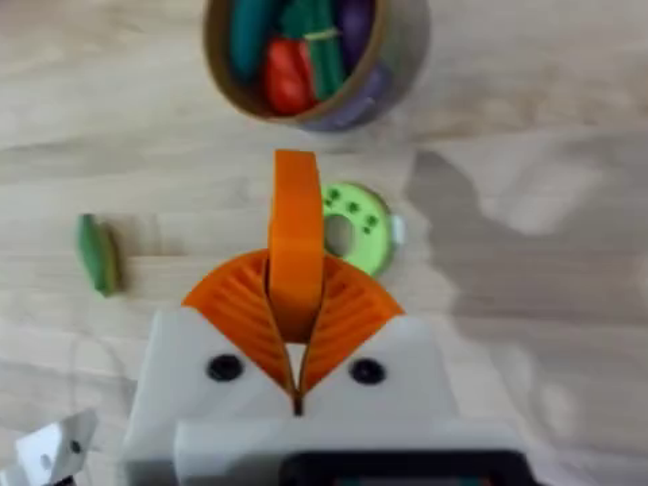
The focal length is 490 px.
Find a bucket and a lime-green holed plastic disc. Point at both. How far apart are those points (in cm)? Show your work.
Bucket: pixel (342, 112), depth ~ 35.9 cm
Lime-green holed plastic disc: pixel (351, 201), depth ~ 41.0 cm
Difference in the image plane ~ 6.3 cm
Depth difference = 41.0 - 35.9 = 5.1 cm
Distance = sqrt(difference in the image plane**2 + depth difference**2) = sqrt(6.3**2 + 5.1**2) = 8.1 cm
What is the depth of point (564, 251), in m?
0.36
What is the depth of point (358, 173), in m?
0.43
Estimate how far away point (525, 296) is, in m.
0.37
